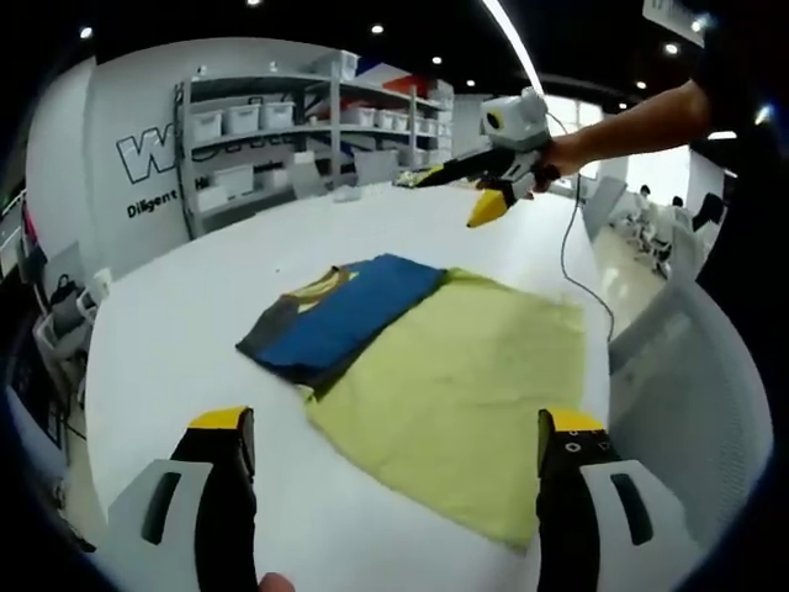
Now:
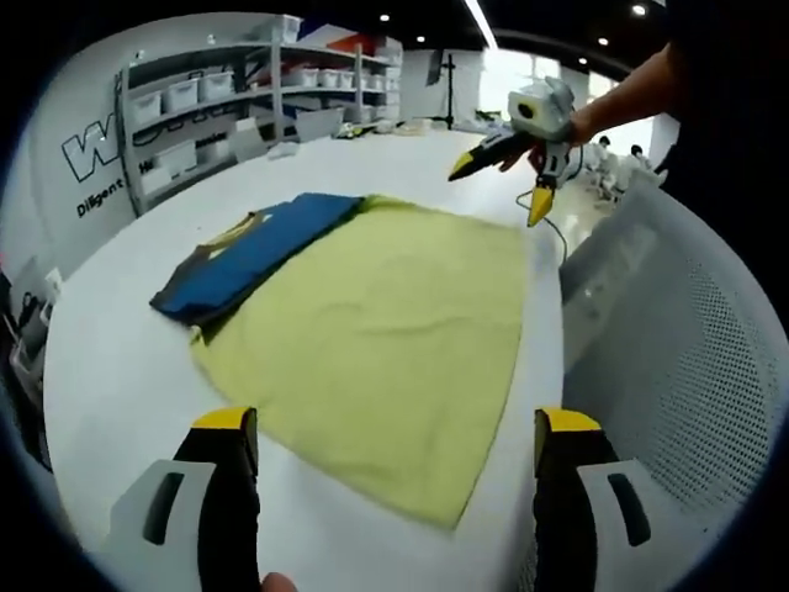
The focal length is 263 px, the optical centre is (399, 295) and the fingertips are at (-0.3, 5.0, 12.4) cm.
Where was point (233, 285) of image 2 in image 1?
[337, 348]
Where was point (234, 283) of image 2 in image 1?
[337, 345]
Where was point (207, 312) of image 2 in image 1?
[317, 373]
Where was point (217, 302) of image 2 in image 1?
[324, 364]
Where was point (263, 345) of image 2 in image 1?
[379, 412]
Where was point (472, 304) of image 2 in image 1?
[546, 382]
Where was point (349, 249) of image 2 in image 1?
[442, 324]
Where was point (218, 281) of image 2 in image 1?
[320, 341]
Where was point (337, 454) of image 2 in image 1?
[447, 501]
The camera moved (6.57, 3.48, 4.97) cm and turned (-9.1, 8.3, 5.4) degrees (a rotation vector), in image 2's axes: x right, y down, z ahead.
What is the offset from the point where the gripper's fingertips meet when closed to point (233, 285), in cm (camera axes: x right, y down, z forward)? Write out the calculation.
Match in image 1: (337, 348)
Lens distortion: too large to triangulate
Depth by eye ~ 24.1 cm
Right of the camera ~ -17.8 cm
Down from the camera ~ -1.1 cm
From the fingertips = (right, down, depth) - fingertips = (-17.8, -1.1, 24.1) - (-0.3, 5.0, 12.4) = (-17.5, -6.1, 11.7) cm
Between the fingers? no
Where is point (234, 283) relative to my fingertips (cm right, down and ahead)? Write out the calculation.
Match in image 1: (337, 345)
Lens distortion: too large to triangulate
Depth by eye ~ 24.5 cm
Right of the camera ~ -18.0 cm
Down from the camera ~ -1.4 cm
From the fingertips = (right, down, depth) - fingertips = (-18.0, -1.4, 24.5) - (-0.3, 5.0, 12.4) = (-17.7, -6.4, 12.1) cm
Between the fingers? no
